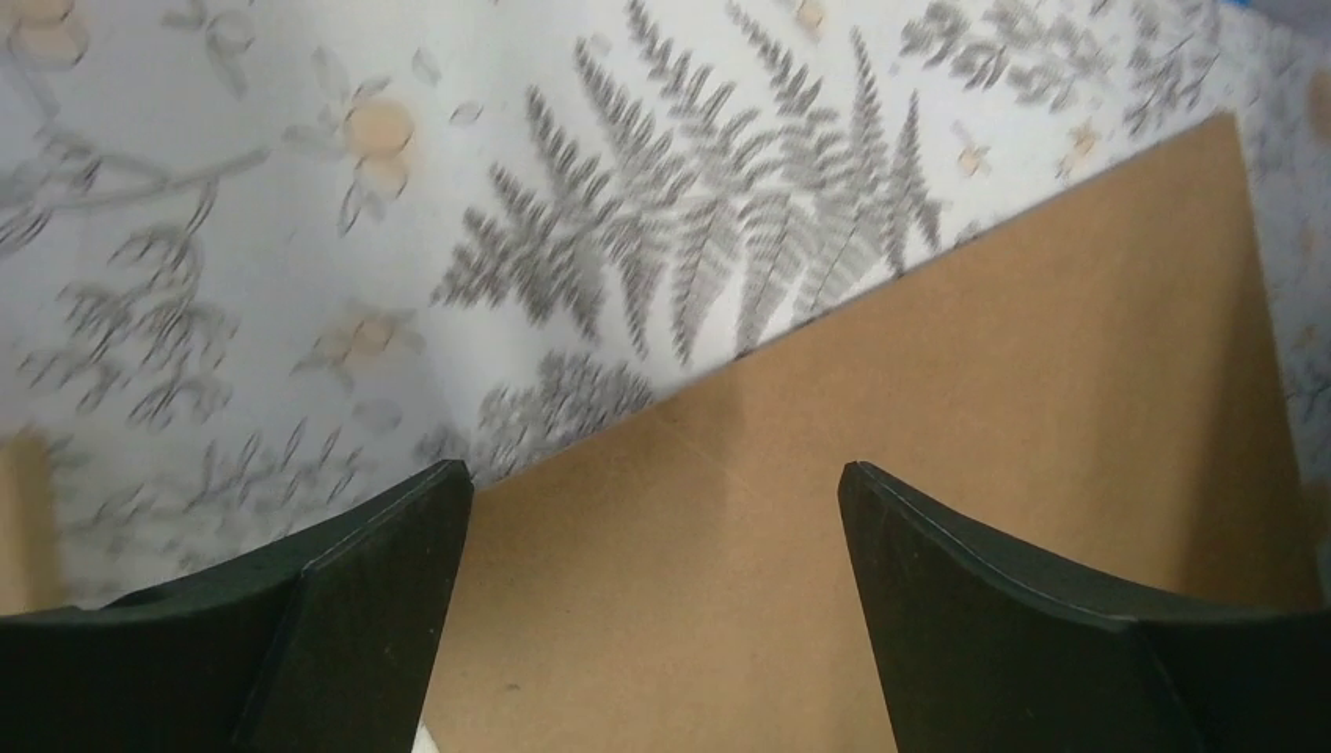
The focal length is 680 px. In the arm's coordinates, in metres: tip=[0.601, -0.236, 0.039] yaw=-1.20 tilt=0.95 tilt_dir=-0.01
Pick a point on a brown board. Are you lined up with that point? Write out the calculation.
Brown board: at (1046, 377)
Going straight down, the gripper lands at: (617, 456)
Offset right in the picture ~ 0.167 m
Offset up in the picture ~ 0.020 m
Picture right, in the arm's axes = (cos(yaw), sin(yaw)) = (cos(-1.20), sin(-1.20)) = (0.362, -0.932)
Picture up, in the arm's axes = (-sin(yaw), cos(yaw)) = (0.932, 0.362)
Move = offset right * picture right + offset up * picture up = 0.167 * (0.362, -0.932) + 0.020 * (0.932, 0.362) = (0.079, -0.148) m
Goal = tip + move = (0.601, -0.236) + (0.079, -0.148) = (0.680, -0.384) m
Distance to move = sqrt(0.079**2 + (-0.148)**2) = 0.168 m
Lined up (within 0.02 m)? 0.168 >= 0.02, so no
